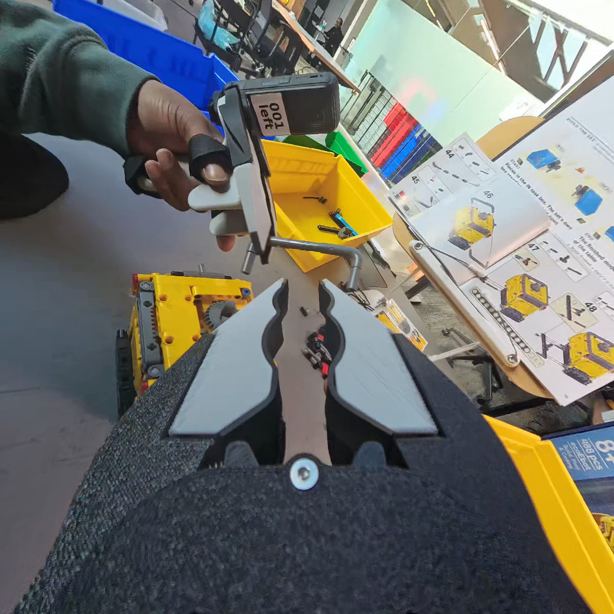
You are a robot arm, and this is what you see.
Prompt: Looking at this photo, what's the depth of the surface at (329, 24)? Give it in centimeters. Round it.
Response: The surface at (329, 24) sits about 481 cm away.

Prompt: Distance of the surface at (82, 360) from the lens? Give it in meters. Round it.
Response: Somewhere near 0.22 m.

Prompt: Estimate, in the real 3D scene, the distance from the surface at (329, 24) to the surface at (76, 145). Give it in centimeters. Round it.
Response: That's roughly 680 cm.

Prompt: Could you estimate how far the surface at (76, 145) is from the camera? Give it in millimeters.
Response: Roughly 335 mm from the viewpoint.

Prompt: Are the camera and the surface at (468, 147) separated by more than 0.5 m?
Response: no

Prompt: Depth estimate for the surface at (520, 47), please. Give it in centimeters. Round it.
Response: Estimated at 317 cm.

